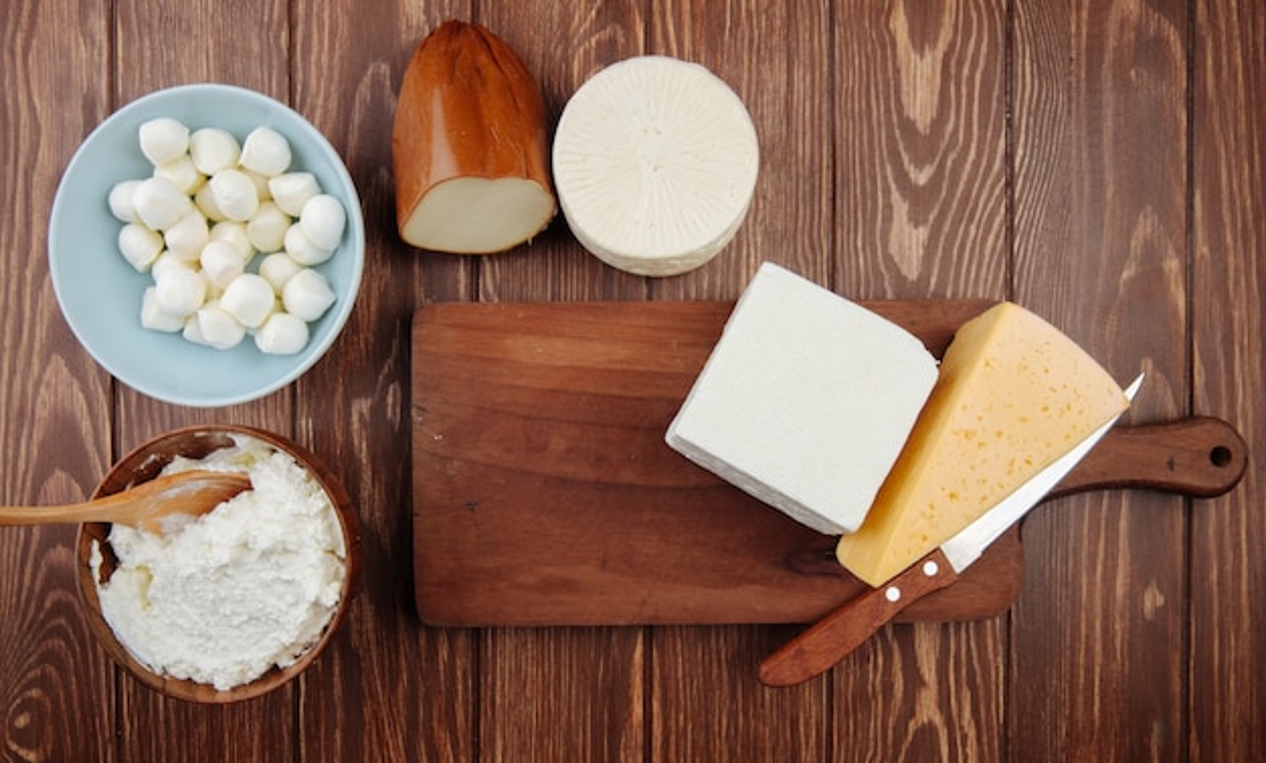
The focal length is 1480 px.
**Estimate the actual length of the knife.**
22.3 centimetres

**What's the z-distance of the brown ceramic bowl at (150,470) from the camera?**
67.8 centimetres

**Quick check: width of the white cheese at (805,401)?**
9.5 centimetres

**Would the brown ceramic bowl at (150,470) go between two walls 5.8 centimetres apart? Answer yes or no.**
No

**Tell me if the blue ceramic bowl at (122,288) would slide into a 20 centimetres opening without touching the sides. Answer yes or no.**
Yes

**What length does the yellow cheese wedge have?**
14.2 centimetres

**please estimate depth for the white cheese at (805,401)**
64.9 centimetres

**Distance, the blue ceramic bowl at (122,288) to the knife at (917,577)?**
39.5 centimetres

